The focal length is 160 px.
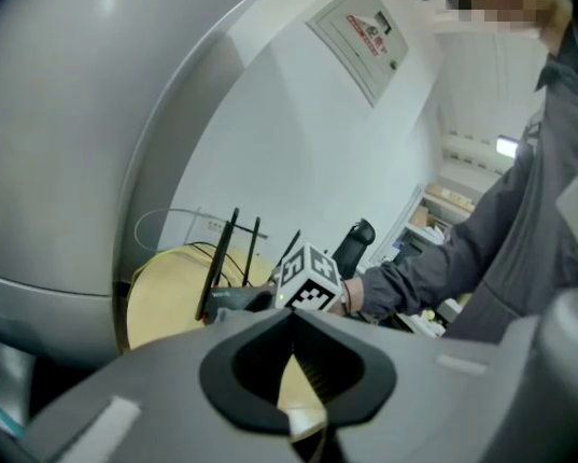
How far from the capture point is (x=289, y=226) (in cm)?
70.4

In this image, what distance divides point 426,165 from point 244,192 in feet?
5.996

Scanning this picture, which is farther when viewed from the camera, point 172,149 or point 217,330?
point 172,149

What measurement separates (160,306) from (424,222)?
1.958m

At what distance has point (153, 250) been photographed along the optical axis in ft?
1.666

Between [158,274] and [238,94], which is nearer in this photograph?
[158,274]

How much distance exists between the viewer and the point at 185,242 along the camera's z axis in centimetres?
54.9

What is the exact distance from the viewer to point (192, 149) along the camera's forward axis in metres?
0.431

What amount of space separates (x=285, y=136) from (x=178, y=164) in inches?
14.58

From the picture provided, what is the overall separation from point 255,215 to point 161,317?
0.457 meters

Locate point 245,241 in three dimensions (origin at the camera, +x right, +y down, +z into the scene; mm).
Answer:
(-175, 41, 646)

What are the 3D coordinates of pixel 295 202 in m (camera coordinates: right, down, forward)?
(0.027, -0.118, 0.662)

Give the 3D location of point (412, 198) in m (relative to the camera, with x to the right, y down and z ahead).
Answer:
(1.283, -0.348, 1.439)

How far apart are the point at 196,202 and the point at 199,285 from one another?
0.963 ft

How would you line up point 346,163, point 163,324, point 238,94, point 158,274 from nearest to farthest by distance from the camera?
1. point 163,324
2. point 158,274
3. point 238,94
4. point 346,163

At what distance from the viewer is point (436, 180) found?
5.157ft

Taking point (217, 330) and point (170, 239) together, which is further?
point (170, 239)

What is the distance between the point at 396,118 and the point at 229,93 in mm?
800

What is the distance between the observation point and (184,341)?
5.9cm

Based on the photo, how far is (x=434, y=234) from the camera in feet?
4.157

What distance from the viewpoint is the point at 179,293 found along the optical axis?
0.985 feet

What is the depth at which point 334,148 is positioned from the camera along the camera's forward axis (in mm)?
612

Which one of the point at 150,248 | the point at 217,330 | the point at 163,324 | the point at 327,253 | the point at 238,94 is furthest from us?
the point at 327,253
